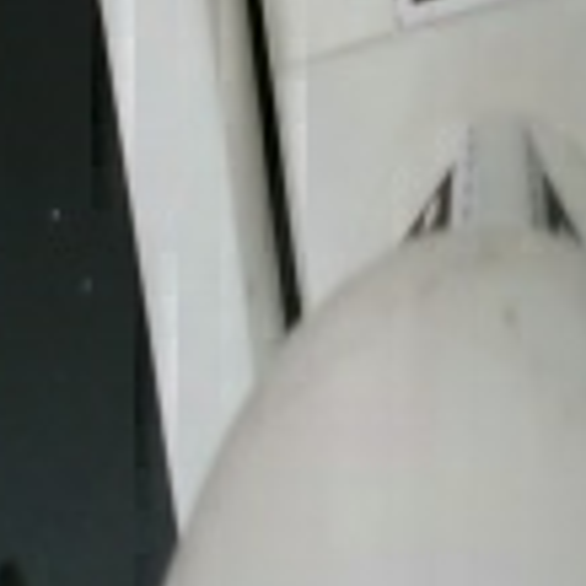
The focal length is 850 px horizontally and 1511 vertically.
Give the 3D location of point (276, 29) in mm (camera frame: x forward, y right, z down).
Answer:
(174, -3, -31)

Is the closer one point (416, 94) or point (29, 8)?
point (416, 94)

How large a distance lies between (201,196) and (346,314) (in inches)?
3.94

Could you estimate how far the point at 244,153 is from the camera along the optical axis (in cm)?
17.1

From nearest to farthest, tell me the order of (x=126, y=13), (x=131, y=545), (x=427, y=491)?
1. (x=427, y=491)
2. (x=126, y=13)
3. (x=131, y=545)

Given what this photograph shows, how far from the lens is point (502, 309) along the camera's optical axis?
2.38 inches

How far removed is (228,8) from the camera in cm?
16.6

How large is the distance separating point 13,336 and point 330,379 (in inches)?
6.58

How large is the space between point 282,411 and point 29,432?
0.551 ft

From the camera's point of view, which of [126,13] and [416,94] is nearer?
[416,94]

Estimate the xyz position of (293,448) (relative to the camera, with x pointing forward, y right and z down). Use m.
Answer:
(0.064, 0.000, 0.006)

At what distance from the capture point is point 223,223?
0.164 m

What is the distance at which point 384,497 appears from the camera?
0.058 m

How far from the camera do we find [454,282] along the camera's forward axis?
6.3 centimetres

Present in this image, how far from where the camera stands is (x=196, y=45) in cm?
15.7

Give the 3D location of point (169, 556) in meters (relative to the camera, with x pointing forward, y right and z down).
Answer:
(0.222, -0.031, 0.037)

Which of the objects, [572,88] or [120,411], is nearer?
[572,88]

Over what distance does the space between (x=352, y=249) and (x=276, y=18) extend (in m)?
0.054

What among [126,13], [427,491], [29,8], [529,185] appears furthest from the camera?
[29,8]

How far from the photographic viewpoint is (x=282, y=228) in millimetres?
183

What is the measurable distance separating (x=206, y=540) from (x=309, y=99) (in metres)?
0.066

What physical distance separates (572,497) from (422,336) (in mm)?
13

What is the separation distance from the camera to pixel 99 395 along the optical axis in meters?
0.215
